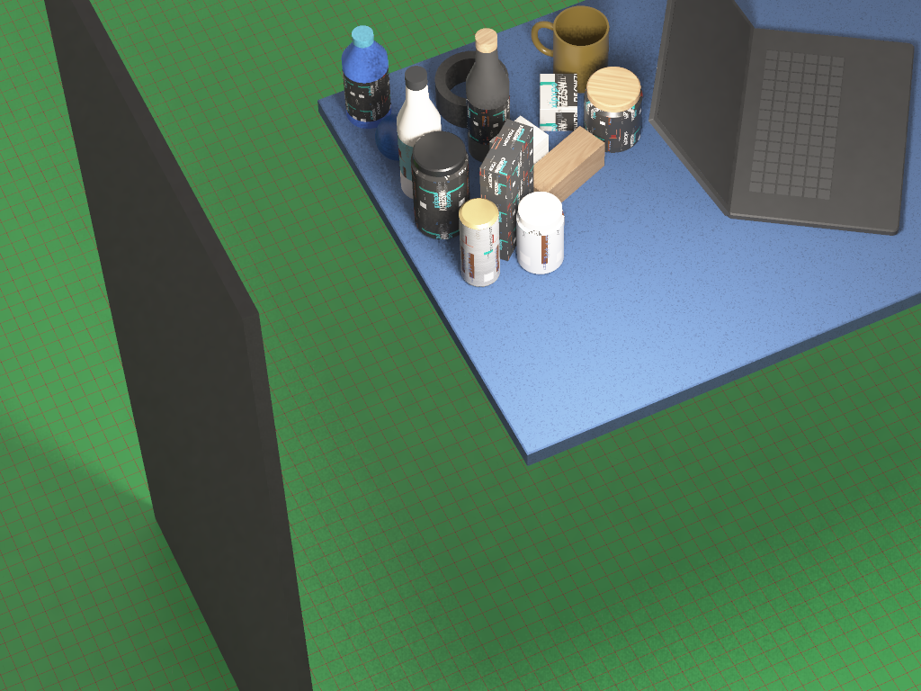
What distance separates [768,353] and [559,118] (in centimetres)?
47.7

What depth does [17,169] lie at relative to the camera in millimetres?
5121

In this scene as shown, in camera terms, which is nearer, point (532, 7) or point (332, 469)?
point (332, 469)

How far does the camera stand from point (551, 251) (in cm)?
379.7

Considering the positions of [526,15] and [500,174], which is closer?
[500,174]

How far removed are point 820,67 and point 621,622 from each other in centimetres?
101.5

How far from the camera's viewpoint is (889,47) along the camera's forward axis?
159.32 inches

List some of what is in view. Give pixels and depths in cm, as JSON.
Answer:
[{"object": "jar", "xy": [439, 183], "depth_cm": 377.3}, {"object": "laptop", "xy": [784, 118], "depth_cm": 397.4}]

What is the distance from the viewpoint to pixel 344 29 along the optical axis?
530.1 centimetres

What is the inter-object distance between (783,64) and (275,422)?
3.945 feet

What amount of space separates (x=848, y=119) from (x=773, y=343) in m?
0.401

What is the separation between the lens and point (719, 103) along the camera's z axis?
3.921 metres

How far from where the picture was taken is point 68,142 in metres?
5.156

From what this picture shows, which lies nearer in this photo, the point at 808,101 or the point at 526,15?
the point at 808,101

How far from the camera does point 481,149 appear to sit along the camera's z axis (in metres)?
3.935

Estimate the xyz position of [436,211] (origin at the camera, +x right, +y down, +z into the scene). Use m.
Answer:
(-0.032, -0.181, 3.822)

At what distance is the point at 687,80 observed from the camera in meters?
3.852

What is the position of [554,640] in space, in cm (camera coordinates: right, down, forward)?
(15.1, 47.3, 451.5)
